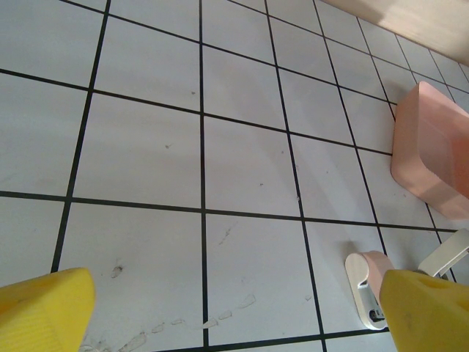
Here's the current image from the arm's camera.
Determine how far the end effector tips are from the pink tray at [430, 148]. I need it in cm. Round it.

45 cm.

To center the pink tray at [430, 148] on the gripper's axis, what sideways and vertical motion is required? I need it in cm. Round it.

Right: 29 cm, down: 8 cm.

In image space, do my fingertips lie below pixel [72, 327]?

No.

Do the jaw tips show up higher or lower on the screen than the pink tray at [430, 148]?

Lower.

